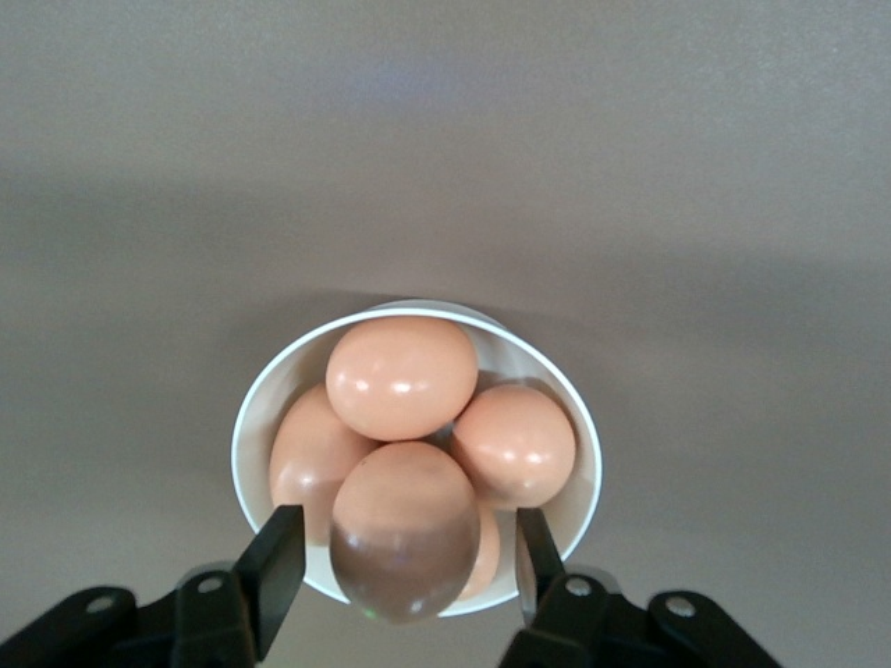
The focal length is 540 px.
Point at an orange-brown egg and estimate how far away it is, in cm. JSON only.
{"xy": [400, 376], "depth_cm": 16.2}
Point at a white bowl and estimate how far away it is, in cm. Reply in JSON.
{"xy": [508, 358], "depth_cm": 19.7}
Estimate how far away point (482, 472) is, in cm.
17.2
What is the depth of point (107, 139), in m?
0.182
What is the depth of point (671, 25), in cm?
16.5
